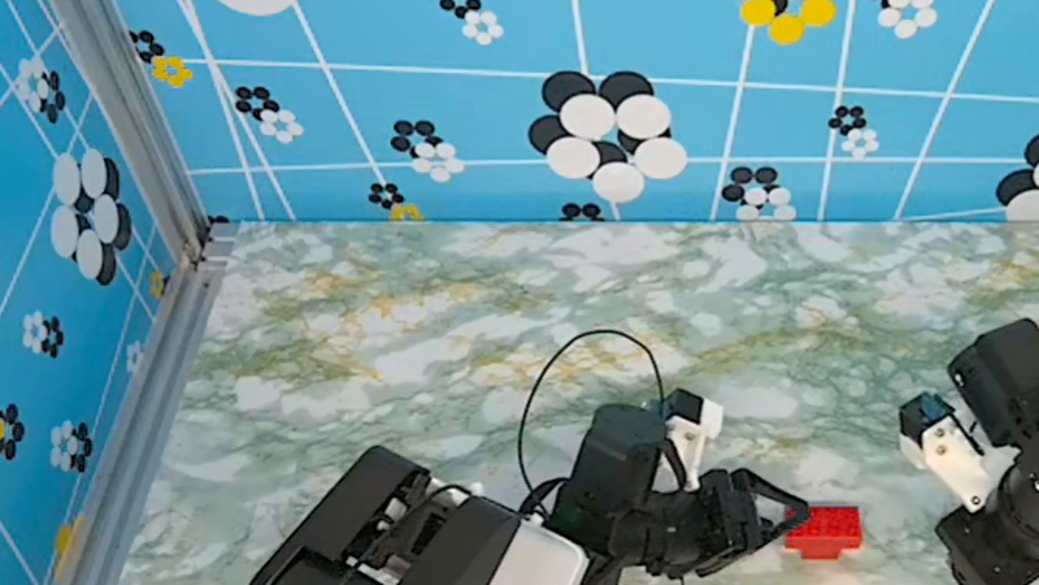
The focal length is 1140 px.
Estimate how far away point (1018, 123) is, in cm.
117.6
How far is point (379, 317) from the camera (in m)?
1.160
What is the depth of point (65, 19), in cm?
101.8
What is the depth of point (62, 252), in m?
1.035
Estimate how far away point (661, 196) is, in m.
1.231
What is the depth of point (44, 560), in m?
1.026
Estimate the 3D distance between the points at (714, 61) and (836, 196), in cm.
21.0
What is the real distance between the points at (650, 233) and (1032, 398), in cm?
60.9
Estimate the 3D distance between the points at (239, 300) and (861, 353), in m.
0.636
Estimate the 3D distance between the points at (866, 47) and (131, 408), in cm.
81.1
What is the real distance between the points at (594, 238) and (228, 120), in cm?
39.2
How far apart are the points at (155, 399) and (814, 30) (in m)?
0.735
